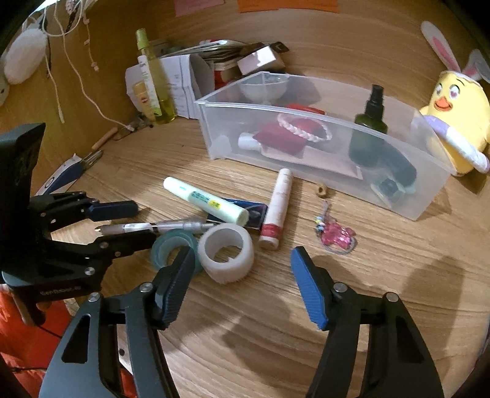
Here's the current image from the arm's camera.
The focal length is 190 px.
what's the real distance the white tape roll near (226,251) to the red-capped tube near (276,208)
Answer in millimetres. No need to be exact.
52
How far should the jaws open to grab the red-capped tube near (276,208), in millimetres? No need to be exact.
16
how far between the teal tape roll near (171,245) and the green-white tube near (205,204)
Answer in millimetres. No need to be exact.
44
